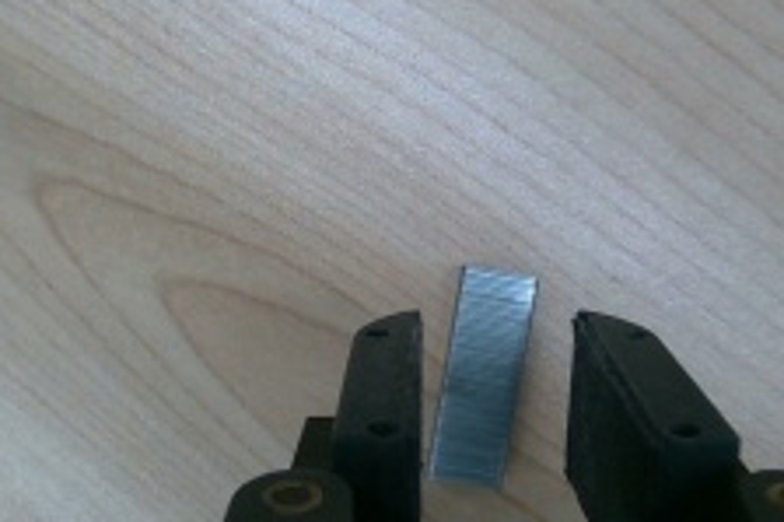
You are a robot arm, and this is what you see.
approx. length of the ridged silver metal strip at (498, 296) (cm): 3.5
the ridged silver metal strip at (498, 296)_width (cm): 1.2
